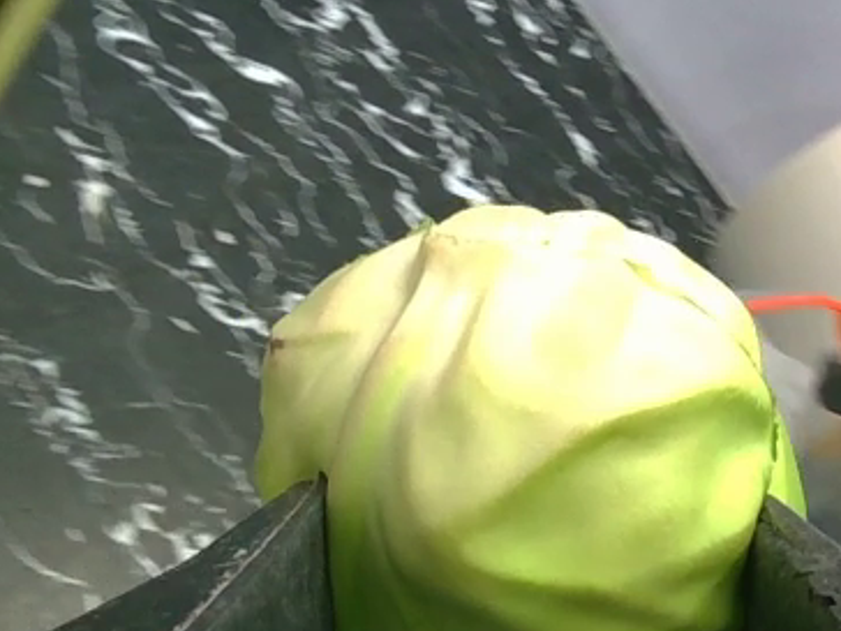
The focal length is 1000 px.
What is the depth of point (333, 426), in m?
0.134
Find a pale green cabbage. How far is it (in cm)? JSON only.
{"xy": [516, 394], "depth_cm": 12.1}
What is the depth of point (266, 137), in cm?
56.2
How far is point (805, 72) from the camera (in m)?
0.774
